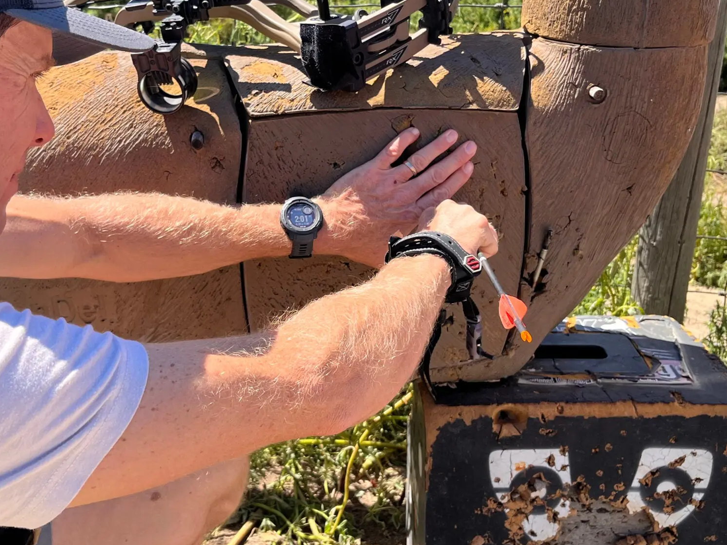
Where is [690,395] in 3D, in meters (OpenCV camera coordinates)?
(0.71, 0.27, 2.09)

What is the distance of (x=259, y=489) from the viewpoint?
9.23ft

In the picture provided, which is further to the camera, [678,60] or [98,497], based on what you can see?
[678,60]

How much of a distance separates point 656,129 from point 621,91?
0.41ft

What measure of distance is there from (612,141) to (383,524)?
128cm

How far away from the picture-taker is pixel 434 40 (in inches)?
80.5

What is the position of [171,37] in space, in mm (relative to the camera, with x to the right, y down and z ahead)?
(-404, -493, 1900)

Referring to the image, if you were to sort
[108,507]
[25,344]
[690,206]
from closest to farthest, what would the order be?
[25,344] → [108,507] → [690,206]

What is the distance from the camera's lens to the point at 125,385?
1122 mm

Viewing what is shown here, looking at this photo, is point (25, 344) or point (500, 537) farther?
point (500, 537)

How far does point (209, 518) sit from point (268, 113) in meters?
0.91

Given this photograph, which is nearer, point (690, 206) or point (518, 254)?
point (518, 254)

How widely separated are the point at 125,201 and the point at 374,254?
0.54 meters

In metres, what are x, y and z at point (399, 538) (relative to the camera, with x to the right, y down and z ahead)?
(0.10, 0.76, 2.67)

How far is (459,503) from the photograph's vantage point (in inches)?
82.8

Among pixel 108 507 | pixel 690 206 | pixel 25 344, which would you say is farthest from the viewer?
pixel 690 206

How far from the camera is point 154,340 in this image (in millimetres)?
2194

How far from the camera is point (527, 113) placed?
6.74 ft

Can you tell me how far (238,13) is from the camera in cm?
217

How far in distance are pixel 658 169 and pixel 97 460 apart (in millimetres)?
1526

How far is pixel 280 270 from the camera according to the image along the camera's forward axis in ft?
6.79

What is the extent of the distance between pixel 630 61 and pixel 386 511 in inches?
55.8

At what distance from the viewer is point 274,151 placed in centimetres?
200
